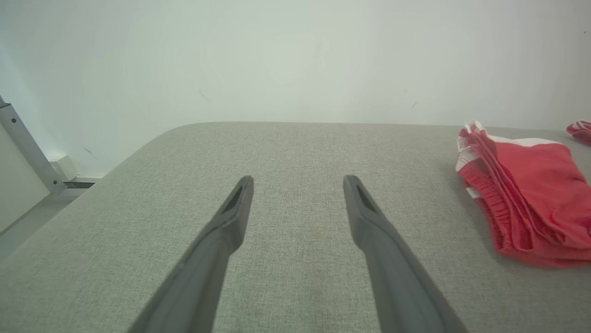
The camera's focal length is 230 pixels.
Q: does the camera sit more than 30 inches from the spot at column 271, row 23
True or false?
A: false
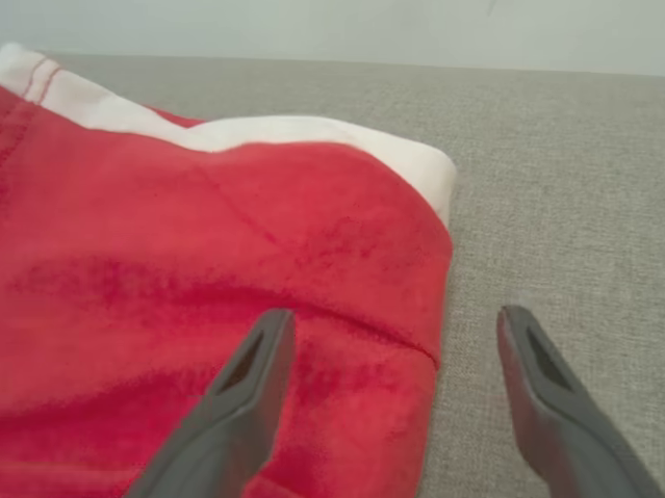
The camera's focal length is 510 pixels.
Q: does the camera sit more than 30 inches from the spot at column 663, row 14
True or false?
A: false
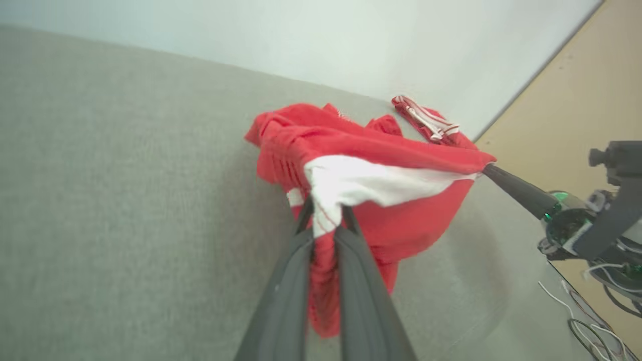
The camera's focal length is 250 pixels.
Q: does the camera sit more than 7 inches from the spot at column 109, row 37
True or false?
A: true
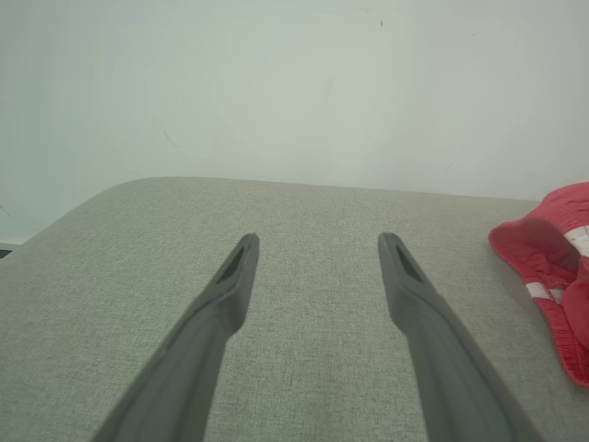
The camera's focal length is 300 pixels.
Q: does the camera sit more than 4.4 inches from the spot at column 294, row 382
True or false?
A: true
